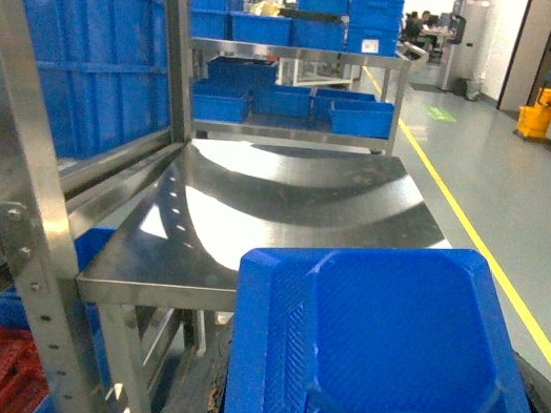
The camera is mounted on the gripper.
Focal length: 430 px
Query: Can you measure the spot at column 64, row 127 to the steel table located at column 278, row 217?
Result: Roughly 42.5 cm
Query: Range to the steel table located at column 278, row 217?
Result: Roughly 76.8 cm
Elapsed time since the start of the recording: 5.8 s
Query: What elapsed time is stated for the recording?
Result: 5.8 seconds
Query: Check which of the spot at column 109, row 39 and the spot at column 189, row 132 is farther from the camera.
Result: The spot at column 189, row 132
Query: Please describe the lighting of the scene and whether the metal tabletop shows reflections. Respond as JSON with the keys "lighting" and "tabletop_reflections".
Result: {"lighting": "bright", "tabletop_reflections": true}
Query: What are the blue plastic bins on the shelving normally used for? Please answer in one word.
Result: Storage
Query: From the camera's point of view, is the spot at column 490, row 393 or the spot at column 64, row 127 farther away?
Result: The spot at column 64, row 127
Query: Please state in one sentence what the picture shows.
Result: The picture shows an indoor work area with a shiny metal table, shelving holding blue plastic containers, a blue object in the foreground, and a grey floor marked with a yellow line.
